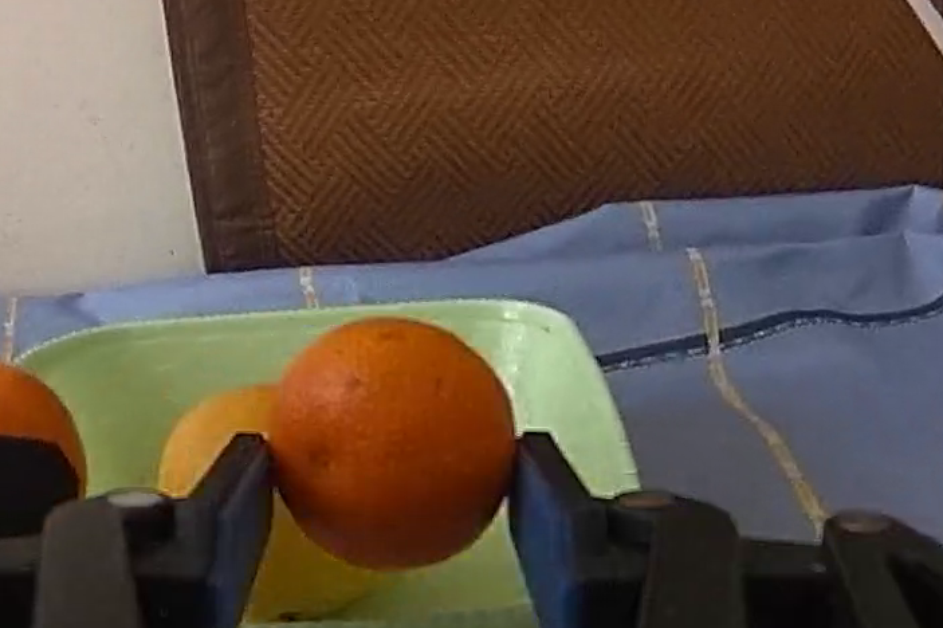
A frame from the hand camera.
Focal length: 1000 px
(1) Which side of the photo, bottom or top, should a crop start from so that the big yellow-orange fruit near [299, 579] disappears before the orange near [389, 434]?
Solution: bottom
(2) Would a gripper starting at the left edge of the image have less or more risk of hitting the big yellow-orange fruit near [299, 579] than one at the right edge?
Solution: more
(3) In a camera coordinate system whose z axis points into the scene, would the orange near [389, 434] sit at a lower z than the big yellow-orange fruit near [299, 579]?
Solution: yes
